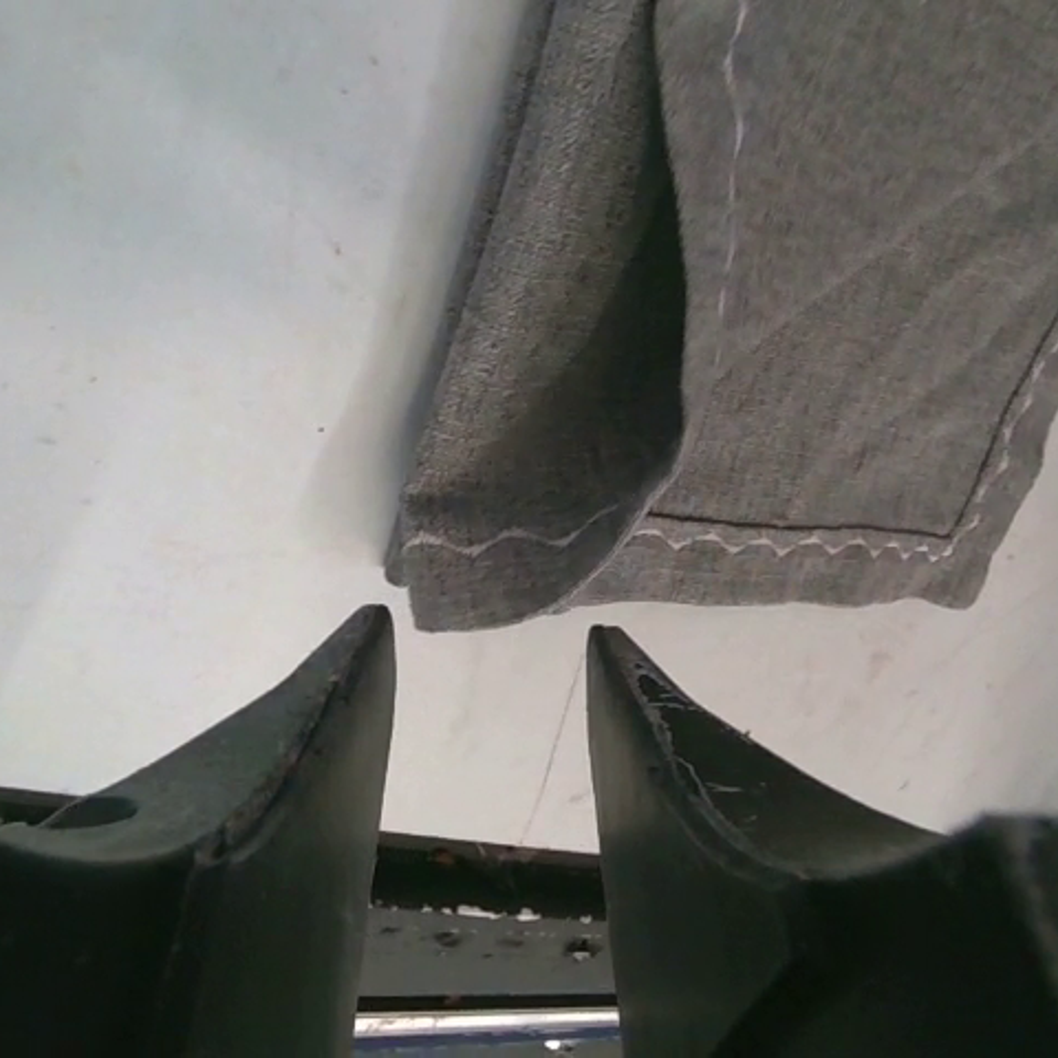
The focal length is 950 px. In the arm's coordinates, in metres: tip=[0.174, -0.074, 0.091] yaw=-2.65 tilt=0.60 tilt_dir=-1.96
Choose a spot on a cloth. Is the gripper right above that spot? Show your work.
Cloth: at (838, 192)
Spot straight below the gripper: (312, 450)
Error right in the image ≈ 0.142 m
Error up in the image ≈ 0.047 m
Image right, in the arm's axes = (cos(yaw), sin(yaw)) = (cos(-2.65), sin(-2.65)) = (-0.882, -0.472)
Image up, in the arm's axes = (-sin(yaw), cos(yaw)) = (0.472, -0.882)
Move = error right × image right + error up × image up = 0.142 × (-0.882, -0.472) + 0.047 × (0.472, -0.882) = (-0.103, -0.108) m
Target = tip + move = (0.174, -0.074) + (-0.103, -0.108) = (0.071, -0.182) m
Distance to move = √((-0.103)² + (-0.108)²) = 0.149 m
Lined up (within 0.02 m)? 0.149 ≥ 0.02, so no
